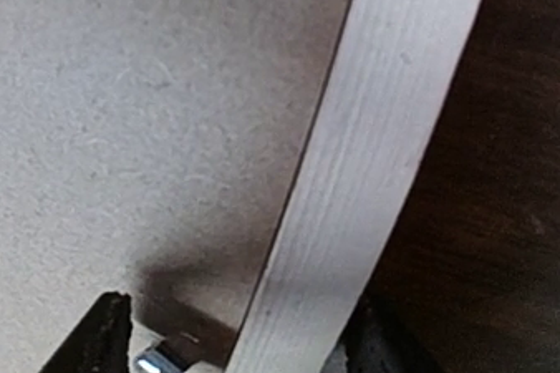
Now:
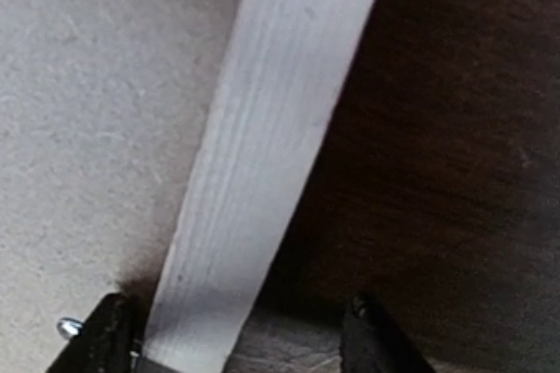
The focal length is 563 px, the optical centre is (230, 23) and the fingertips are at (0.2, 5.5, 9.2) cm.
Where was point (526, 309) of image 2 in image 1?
[538, 363]
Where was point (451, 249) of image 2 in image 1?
[466, 306]
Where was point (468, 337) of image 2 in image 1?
out of view
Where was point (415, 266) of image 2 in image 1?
[431, 319]
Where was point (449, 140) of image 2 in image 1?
[466, 206]
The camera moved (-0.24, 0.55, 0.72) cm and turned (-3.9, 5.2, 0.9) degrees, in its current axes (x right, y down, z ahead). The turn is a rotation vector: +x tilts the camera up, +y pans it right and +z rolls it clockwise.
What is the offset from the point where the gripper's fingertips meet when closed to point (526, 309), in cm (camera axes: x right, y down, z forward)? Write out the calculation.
Match in image 1: (538, 363)
Lens distortion: too large to triangulate
Estimated depth ≈ 8.2 cm
Right of the camera ≈ 5.3 cm
Down from the camera ≈ 5.1 cm
Offset = (right, down, depth) - fingertips = (5.3, 5.1, 8.2) - (0.2, 5.5, 9.2) = (5.1, -0.4, -1.0) cm
Between the fingers? no
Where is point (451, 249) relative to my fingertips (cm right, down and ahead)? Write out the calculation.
Match in image 1: (466, 306)
Lens distortion: too large to triangulate
Estimated depth ≈ 8.3 cm
Right of the camera ≈ 3.7 cm
Down from the camera ≈ 3.7 cm
Offset = (right, down, depth) - fingertips = (3.7, 3.7, 8.3) - (0.2, 5.5, 9.2) = (3.5, -1.8, -0.9) cm
Between the fingers? no
